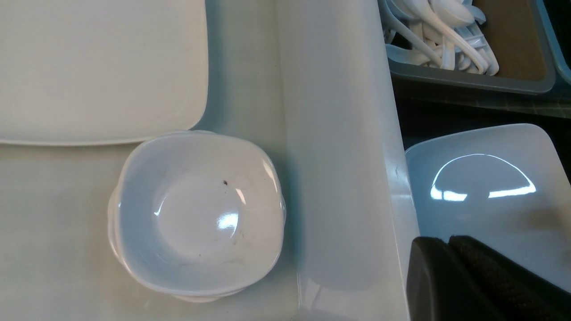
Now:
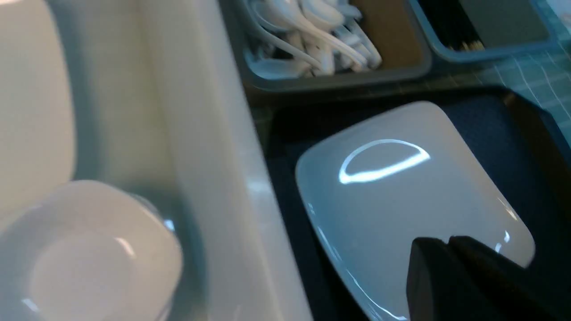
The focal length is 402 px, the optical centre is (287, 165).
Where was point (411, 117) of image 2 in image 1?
[515, 138]
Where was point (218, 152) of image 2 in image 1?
[352, 118]
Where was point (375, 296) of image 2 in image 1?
hidden
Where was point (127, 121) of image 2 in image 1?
[251, 78]
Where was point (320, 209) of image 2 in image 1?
hidden
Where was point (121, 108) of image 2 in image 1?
[248, 64]
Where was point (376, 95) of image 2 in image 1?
[484, 109]
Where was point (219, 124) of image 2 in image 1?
[363, 90]
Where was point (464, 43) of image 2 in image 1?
out of view
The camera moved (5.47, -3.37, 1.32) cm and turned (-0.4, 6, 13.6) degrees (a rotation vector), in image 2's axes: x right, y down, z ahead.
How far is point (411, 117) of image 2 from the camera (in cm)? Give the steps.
In image 1: (515, 138)
Lens distortion: small
Corrected for the turn = (515, 138) rotated by (0.4, -6, -13.6) degrees = (451, 91)
Disparity in x = 451 - 411 = 40 px
Pixels from centre = 451 - 287 = 164 px
Depth = (focal length * move right - pixels from centre * move ahead) / disparity = (402 * 5.47 - 164 * 1.32) / 40 = (2198.94 - 216.48) / 40 = 1982.46 / 40 = 49.6 cm
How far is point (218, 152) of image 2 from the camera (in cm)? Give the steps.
In image 1: (352, 118)
Lens distortion: small
Corrected for the turn = (352, 118) rotated by (0.4, -6, -13.6) degrees = (297, 107)
Disparity in x = 297 - 218 = 79 px
Pixels from centre = 297 - 287 = 10 px
Depth = (focal length * move right - pixels from centre * move ahead) / disparity = (402 * 5.47 - 10 * 1.32) / 79 = (2198.94 - 13.2) / 79 = 2185.74 / 79 = 27.7 cm
